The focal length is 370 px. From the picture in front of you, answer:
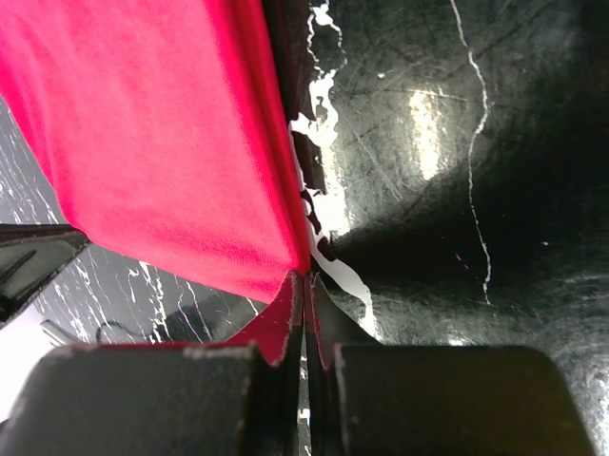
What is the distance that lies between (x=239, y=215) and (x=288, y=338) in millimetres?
78

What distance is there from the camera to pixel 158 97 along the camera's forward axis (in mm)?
151

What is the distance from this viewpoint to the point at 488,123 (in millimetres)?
88

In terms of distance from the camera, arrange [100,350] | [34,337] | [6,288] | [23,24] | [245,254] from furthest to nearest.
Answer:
[34,337], [6,288], [23,24], [245,254], [100,350]

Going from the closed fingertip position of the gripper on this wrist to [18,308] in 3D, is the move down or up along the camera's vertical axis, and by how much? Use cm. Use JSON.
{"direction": "down", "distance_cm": 3.4}

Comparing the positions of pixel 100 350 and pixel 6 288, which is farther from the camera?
pixel 6 288

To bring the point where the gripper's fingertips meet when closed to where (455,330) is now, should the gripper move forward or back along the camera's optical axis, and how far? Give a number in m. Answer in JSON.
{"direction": "back", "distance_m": 0.030}

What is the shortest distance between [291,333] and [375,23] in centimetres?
8.1

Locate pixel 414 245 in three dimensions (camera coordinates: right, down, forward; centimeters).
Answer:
(3.3, 0.4, 11.5)

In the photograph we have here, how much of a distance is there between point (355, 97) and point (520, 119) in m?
0.044

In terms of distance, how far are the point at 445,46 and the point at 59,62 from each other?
0.194 meters

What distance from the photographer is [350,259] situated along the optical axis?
135 millimetres

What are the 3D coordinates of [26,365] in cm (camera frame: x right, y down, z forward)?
(-53.6, 25.4, 70.0)

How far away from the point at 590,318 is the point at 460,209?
0.041 metres

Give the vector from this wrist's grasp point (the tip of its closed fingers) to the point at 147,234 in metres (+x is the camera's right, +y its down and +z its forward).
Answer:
(-0.088, -0.018, 0.059)

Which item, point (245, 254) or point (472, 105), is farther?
point (245, 254)

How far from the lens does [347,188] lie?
12.2 centimetres

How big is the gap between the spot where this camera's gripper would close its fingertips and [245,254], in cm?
3.0

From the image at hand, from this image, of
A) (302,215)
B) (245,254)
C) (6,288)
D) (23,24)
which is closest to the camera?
(302,215)

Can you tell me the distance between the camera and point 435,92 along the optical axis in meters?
0.093

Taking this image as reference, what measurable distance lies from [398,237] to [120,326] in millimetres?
338

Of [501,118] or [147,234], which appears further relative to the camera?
[147,234]

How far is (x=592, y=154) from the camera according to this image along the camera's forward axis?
78mm

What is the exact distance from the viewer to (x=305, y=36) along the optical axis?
109 millimetres

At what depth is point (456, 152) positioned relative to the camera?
0.314ft

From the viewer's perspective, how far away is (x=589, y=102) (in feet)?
0.246

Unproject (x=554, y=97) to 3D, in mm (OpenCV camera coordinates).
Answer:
(52, -29, 78)
